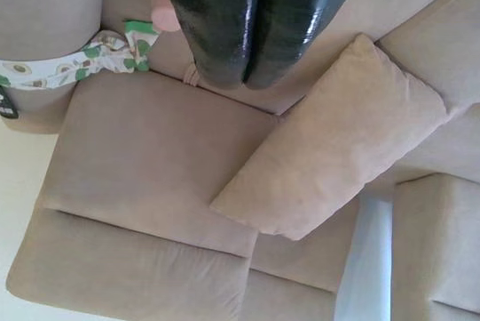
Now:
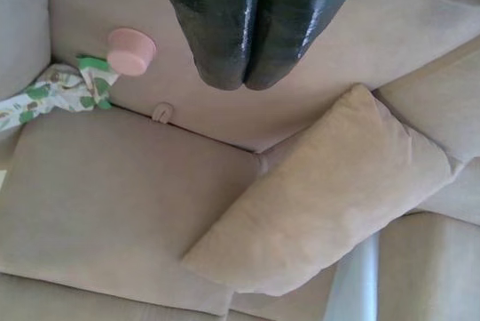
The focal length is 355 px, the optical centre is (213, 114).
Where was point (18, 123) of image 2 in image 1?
[74, 80]
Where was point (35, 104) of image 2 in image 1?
[89, 62]
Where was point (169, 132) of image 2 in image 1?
[198, 93]
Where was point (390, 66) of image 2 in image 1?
[387, 15]
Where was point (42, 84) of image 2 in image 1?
[95, 45]
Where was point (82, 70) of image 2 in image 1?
[127, 33]
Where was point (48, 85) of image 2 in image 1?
[99, 46]
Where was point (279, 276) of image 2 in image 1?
[297, 215]
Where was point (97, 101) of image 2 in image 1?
[137, 63]
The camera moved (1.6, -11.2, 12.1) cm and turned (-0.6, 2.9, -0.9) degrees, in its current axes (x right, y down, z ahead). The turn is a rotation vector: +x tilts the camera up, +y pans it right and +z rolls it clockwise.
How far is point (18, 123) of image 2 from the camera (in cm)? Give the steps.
Same point in image 1: (74, 80)
Lens distortion: small
With the camera's turn undone = (74, 80) rotated by (0.6, -2.9, 0.9) degrees = (53, 73)
Disparity in y = 73 - 123 = -50 px
Pixels from centre = 73 - 114 = -41 px
Depth = (focal length * move down - pixels from centre * move ahead) / disparity = (355 * (-11.2) - (-41) * 12.1) / (-50) = (-3976 - (-496.1)) / (-50) = -3479.9 / (-50) = 69.6 cm
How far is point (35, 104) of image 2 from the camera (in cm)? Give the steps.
Same point in image 1: (89, 62)
Lens distortion: small
With the camera's turn undone = (89, 62) rotated by (0.6, -2.9, 0.9) degrees = (69, 55)
Disparity in y = 55 - 104 = -49 px
Pixels from centre = 55 - 114 = -59 px
Depth = (focal length * move down - pixels from centre * move ahead) / disparity = (355 * (-11.2) - (-59) * 12.1) / (-49) = (-3976 - (-713.9)) / (-49) = -3262.1 / (-49) = 66.6 cm
